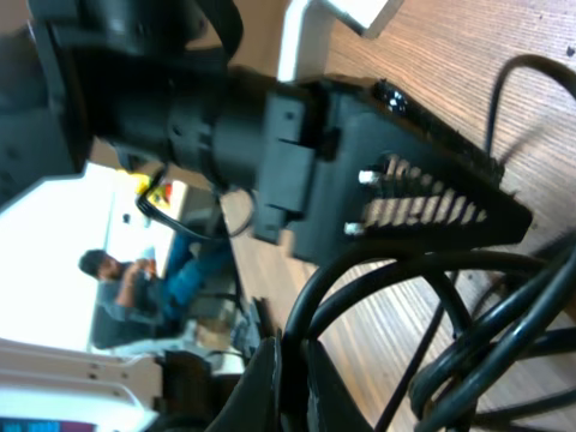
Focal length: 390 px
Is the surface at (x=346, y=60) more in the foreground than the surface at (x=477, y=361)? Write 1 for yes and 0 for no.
0
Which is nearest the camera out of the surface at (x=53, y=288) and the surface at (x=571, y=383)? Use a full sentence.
Of the surface at (x=53, y=288) and the surface at (x=571, y=383), the lower depth value goes to the surface at (x=571, y=383).
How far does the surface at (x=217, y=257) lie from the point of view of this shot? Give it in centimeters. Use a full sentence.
The distance from the camera to the surface at (x=217, y=257) comes out to 245.8 cm.
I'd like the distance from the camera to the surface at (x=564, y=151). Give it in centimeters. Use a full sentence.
The estimated depth of the surface at (x=564, y=151) from the camera is 21.8 cm.
